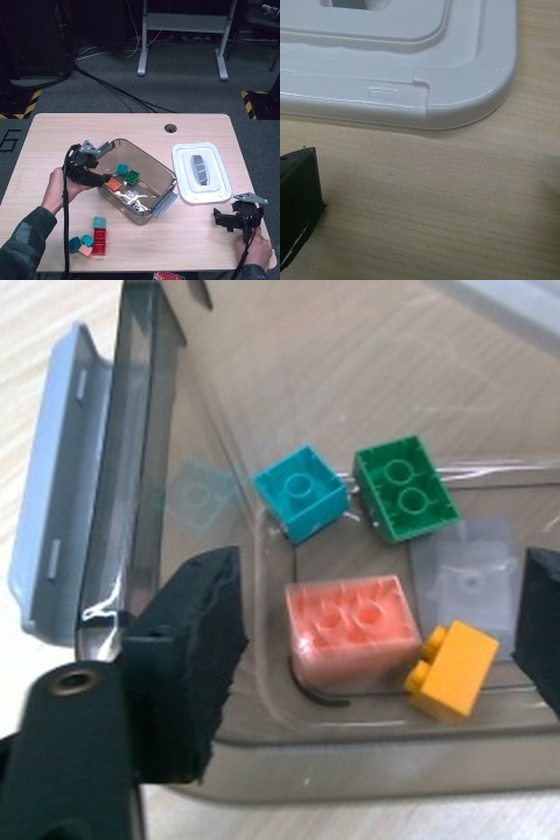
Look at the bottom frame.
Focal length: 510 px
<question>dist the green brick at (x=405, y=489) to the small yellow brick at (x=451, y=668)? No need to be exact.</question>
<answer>I get 3 inches.</answer>
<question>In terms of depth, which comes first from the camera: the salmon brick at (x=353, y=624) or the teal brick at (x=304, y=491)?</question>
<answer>The salmon brick, by the look of it.</answer>
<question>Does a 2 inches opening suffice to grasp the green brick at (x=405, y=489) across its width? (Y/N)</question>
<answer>Y</answer>
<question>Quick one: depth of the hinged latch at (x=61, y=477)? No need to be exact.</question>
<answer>5 inches or so.</answer>
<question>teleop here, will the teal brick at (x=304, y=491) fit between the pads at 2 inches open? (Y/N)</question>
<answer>Y</answer>
